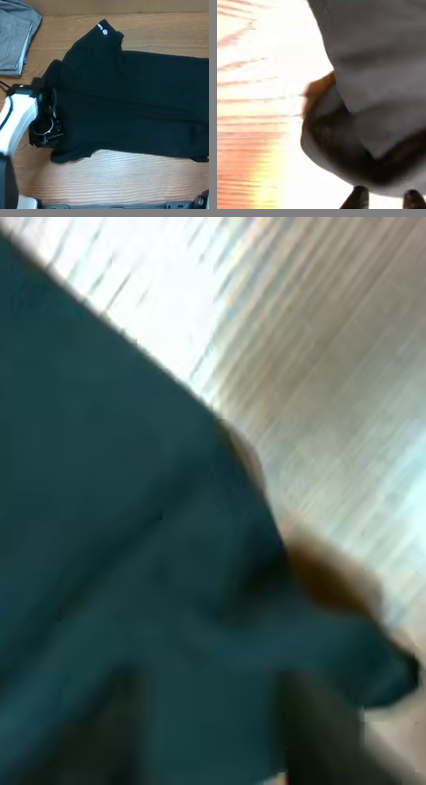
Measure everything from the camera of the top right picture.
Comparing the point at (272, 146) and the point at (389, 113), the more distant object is the point at (272, 146).
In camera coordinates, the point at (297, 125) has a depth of 16.6 cm.
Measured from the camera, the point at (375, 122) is 15.2 cm away.
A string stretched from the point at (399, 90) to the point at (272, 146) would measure 8.6 cm.
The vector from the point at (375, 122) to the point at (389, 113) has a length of 1.0 cm.
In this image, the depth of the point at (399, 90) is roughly 13.7 cm.
